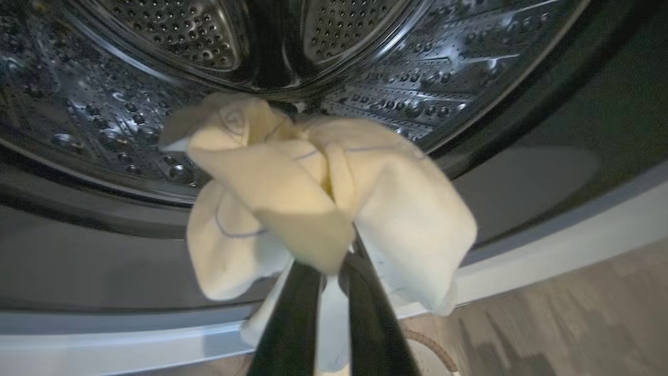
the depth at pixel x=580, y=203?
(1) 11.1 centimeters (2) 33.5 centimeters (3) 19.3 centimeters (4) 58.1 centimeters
1
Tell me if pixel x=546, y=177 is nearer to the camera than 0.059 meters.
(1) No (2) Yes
1
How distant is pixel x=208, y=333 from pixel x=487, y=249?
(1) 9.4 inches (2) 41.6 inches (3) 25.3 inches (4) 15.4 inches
1
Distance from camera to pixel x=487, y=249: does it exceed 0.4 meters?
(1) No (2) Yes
1
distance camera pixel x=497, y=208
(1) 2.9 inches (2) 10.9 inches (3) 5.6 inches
3
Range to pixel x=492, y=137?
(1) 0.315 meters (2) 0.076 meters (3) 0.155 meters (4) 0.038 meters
3
